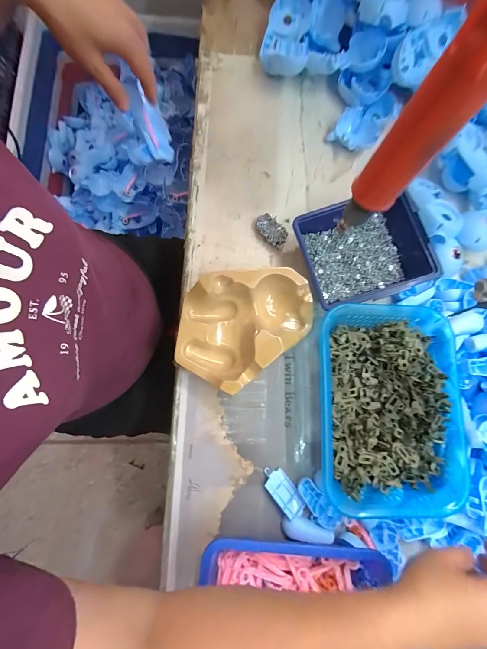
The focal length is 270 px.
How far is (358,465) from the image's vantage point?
0.35 meters

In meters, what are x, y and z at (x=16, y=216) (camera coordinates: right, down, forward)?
(-0.164, -0.078, 0.197)

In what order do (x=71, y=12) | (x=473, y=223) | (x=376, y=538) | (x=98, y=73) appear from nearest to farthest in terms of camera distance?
(x=71, y=12), (x=98, y=73), (x=376, y=538), (x=473, y=223)

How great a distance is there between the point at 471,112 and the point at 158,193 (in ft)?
2.39

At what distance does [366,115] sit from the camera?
0.48 metres

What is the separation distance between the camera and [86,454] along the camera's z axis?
99.2cm

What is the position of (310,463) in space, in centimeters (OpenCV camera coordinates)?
(9.3, 19.4, 38.2)

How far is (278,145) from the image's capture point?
1.569 feet

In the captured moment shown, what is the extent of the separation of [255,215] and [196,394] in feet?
0.95

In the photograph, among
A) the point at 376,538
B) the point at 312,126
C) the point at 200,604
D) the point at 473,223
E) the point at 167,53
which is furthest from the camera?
the point at 167,53

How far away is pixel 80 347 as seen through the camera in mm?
268

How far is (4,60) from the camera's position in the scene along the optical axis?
3.088 ft

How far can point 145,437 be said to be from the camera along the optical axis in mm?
1010

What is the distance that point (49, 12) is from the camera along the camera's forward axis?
243 mm

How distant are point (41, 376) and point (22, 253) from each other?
0.305 ft

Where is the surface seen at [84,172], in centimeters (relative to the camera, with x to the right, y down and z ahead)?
(-46.3, -44.4, 79.6)

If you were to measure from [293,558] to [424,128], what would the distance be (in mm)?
450

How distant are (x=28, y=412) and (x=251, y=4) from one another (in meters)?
0.77

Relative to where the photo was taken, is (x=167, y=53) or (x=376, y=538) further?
(x=167, y=53)

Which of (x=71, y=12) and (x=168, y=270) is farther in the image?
(x=168, y=270)

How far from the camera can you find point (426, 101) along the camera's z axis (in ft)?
0.49

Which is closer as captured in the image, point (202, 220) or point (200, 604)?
point (200, 604)

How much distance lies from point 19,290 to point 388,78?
2.049 ft
